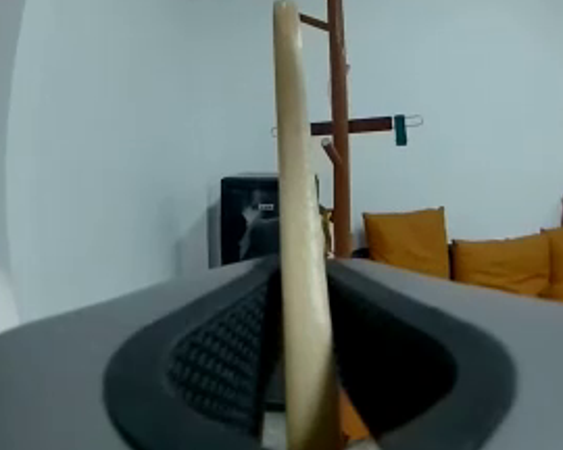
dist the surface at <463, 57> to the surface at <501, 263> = 1.07 m
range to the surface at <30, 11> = 0.54 m
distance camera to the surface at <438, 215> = 1.47 m
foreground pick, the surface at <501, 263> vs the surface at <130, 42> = the surface at <130, 42>
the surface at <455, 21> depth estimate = 1.29 m
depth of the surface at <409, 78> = 1.41 m
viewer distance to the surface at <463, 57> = 1.34 m
